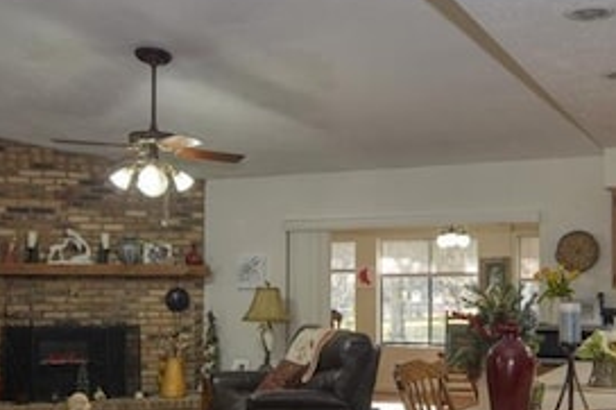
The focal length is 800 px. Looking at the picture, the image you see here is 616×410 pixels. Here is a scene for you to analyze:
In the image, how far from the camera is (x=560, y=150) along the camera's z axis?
6437mm

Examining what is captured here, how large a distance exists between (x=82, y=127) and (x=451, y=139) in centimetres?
309

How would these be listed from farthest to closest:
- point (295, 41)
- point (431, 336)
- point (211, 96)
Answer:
point (431, 336) > point (211, 96) > point (295, 41)

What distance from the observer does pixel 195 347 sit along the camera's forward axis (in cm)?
799

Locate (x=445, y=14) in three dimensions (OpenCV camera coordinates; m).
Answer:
(0.73, -0.98, 4.27)

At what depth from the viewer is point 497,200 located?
22.5ft

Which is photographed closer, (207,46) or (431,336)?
(207,46)

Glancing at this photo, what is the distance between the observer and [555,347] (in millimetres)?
5739

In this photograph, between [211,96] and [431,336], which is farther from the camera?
[431,336]

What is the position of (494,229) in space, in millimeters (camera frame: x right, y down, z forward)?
(2376, 321, 9916)

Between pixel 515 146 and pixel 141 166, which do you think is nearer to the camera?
pixel 141 166

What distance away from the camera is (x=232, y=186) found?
8.29 metres

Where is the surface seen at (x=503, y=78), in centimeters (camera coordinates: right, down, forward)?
(124, -79, 503)

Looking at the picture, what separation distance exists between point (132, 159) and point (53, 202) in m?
2.78

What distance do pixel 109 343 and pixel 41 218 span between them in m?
1.30

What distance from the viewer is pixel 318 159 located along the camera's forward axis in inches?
289

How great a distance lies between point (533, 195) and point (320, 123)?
6.34 feet

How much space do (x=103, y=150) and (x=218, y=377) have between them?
2437 mm

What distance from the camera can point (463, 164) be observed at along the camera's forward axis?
704 centimetres

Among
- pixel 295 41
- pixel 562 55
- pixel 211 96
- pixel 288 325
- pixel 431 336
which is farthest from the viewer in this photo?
pixel 431 336

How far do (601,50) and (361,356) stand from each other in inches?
114

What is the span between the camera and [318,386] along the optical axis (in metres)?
5.50

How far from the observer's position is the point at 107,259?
776 centimetres
